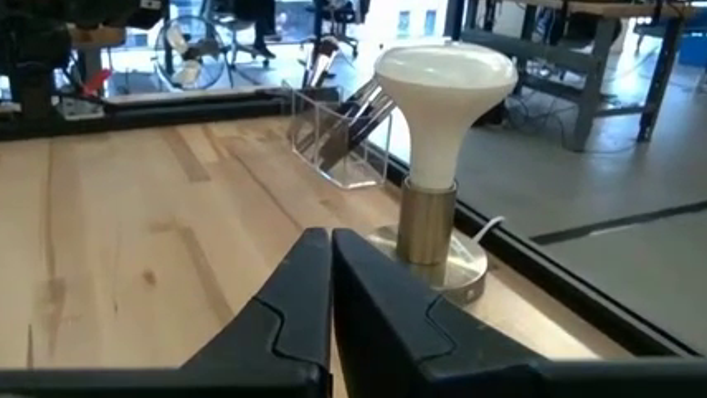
> The point at (605,124) vs the point at (648,270), which is nearer the lens? Use a full sentence.
Measured from the camera, the closer of the point at (605,124) and the point at (648,270) is the point at (648,270).
> Q: distance between the point at (648,270) and the point at (605,124) (m)? Use a full sentence.
Measured in 3D, the distance from the point at (648,270) to the point at (605,124) is 1.92 m.
> distance the point at (367,12) and the point at (600,127)
Report lengths in m. Use a full sentence.
In the real scene, the point at (367,12) and the point at (600,127) are separated by 2.25 m, point to point.
